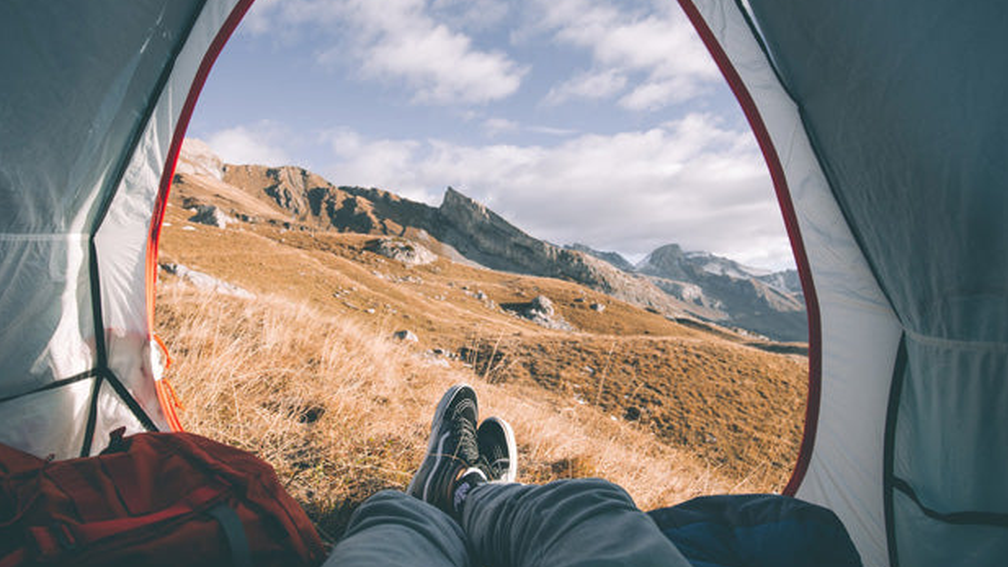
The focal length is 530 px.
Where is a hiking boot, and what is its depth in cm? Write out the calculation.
Pixel: (448, 450)
Edge pixels: (435, 505), (464, 386)
Apparent size = √((464 − 435)² + (505 − 386)²) = 122 px
Real size ≈ 25.0 cm
Depth = focal length × real size ÷ apparent size = 530 × 25.0 ÷ 122 = 108.6 cm
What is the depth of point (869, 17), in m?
0.84
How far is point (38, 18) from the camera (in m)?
0.87
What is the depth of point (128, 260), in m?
1.07
